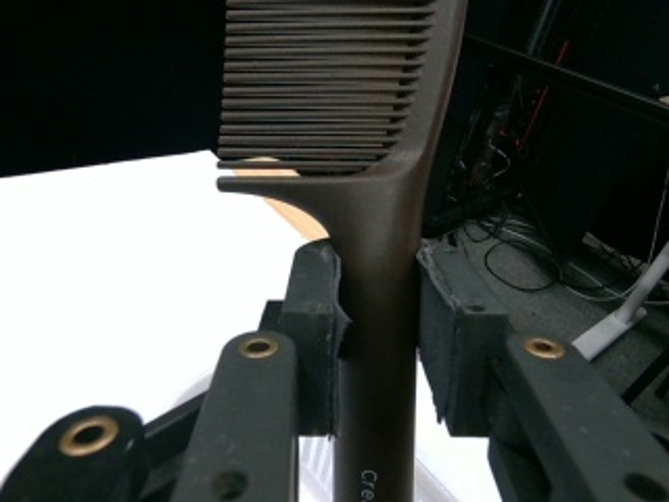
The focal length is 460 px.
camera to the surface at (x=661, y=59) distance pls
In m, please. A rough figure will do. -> It's about 1.25 meters away.
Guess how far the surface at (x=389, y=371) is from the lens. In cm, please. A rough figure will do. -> Around 9 centimeters.
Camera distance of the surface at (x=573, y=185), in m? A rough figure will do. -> It's about 1.59 meters away.
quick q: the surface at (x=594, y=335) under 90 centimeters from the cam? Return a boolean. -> false
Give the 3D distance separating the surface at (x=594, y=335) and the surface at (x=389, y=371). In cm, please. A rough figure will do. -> ~155 centimeters
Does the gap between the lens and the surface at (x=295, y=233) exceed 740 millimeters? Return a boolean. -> false
